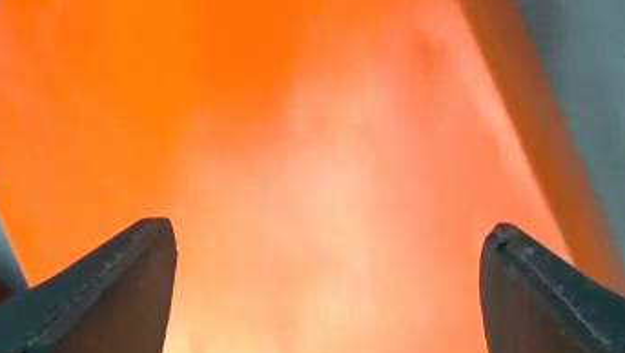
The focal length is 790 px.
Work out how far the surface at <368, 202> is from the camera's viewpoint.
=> 9.5 inches
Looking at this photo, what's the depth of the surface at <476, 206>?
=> 8.9 inches
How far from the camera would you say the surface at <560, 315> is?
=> 3.8 inches
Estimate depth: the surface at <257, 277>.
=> 10.4 inches
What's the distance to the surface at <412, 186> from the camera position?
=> 9.2 inches
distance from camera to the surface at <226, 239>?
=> 10.5 inches
